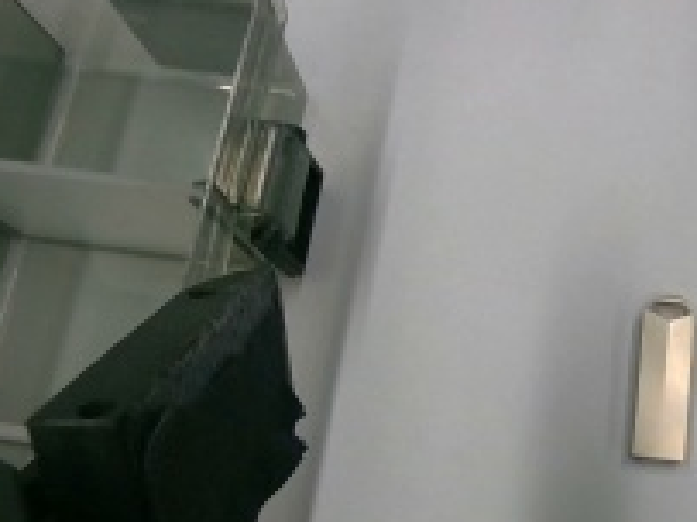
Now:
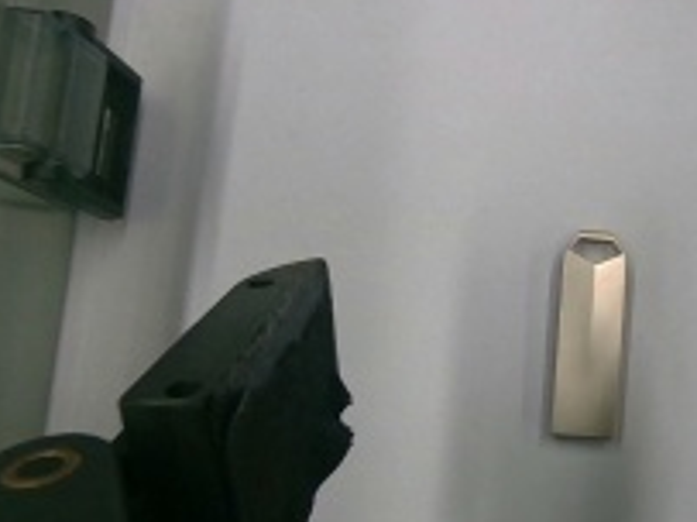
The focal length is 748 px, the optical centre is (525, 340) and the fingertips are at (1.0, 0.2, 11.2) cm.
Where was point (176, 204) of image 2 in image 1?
[341, 267]
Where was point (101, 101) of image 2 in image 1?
[304, 187]
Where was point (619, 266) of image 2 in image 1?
[688, 323]
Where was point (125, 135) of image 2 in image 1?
[308, 214]
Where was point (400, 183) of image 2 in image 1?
[512, 255]
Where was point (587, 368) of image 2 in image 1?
[661, 404]
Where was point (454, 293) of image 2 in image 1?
[554, 342]
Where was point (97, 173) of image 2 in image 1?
[295, 239]
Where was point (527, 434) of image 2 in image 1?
[611, 457]
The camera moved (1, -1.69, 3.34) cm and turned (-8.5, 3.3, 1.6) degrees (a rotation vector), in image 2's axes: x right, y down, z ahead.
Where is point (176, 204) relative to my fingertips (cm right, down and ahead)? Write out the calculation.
In image 1: (341, 267)
Lens distortion: small
Corrected for the turn = (341, 267) rotated by (8.5, -3.3, -1.6) degrees = (285, 156)
Disparity in x = 285 - 176 = 109 px
Pixels from centre = 285 - 525 = -240 px
Depth = (focal length × move right - pixels from centre × move ahead) / disparity = (748 × 1 - (-240) × 3.34) / 109 = (748 - (-801.6)) / 109 = 1549.6 / 109 = 14.2 cm
Right of the camera = (x - centre x) × depth / focal length = (176 - 525) × 14.2 / 748 = -6.6 cm
Down from the camera = (y - centre y) × depth / focal length = (204 - 340) × 14.2 / 748 = -2.6 cm
From the fingertips = (right, down, depth) - fingertips = (-6.6, -2.6, 14.2) - (1.0, 0.2, 11.2) = (-7.6, -2.8, 3.0) cm
Between the fingers? no
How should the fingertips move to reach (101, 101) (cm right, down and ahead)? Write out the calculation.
In image 1: (304, 187)
Lens distortion: small
Corrected for the turn = (304, 187) rotated by (8.5, -3.3, -1.6) degrees = (239, 70)
Disparity in x = 239 - 101 = 138 px
Pixels from centre = 239 - 525 = -286 px
Depth = (focal length × move right - pixels from centre × move ahead) / disparity = (748 × 1 - (-286) × 3.34) / 138 = (748 - (-955.24)) / 138 = 1703.24 / 138 = 12.3 cm
Right of the camera = (x - centre x) × depth / focal length = (101 - 525) × 12.3 / 748 = -7.0 cm
Down from the camera = (y - centre y) × depth / focal length = (101 - 340) × 12.3 / 748 = -3.9 cm
From the fingertips = (right, down, depth) - fingertips = (-7.0, -3.9, 12.3) - (1.0, 0.2, 11.2) = (-8.0, -4.1, 1.1) cm
Between the fingers? no
